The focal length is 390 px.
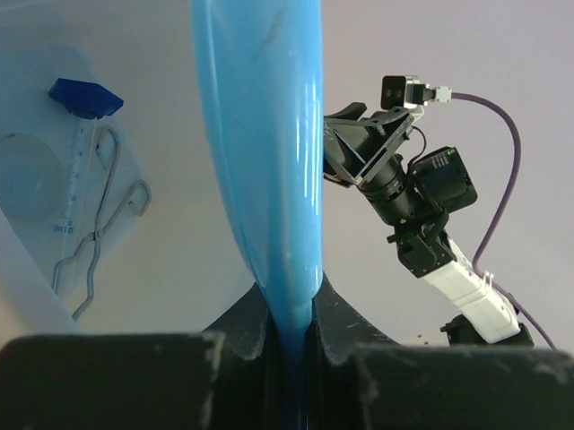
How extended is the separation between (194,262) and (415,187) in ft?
0.983

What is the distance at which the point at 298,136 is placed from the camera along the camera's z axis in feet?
0.280

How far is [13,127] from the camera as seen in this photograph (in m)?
0.295

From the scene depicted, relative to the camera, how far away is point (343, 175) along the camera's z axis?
0.408 meters

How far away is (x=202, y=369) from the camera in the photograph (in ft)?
0.106

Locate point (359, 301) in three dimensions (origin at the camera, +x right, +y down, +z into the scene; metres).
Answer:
(0.191, 0.229, 1.022)

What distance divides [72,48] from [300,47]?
365 mm

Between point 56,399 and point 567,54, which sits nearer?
point 56,399

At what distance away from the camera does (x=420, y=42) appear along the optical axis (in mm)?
809

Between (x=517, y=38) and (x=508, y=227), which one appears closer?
(x=517, y=38)

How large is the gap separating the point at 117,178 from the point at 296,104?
1.181ft

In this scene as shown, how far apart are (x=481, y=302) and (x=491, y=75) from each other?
1.688 ft

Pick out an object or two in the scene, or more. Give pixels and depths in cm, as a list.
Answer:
- pale ball (20, 175): 29.6 cm

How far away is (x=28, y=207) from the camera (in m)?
0.299

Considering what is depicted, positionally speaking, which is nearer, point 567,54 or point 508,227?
point 567,54

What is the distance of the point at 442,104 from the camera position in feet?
2.726

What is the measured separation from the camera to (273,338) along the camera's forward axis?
73mm

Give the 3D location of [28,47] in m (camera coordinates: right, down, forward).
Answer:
(-0.211, -0.137, 0.317)
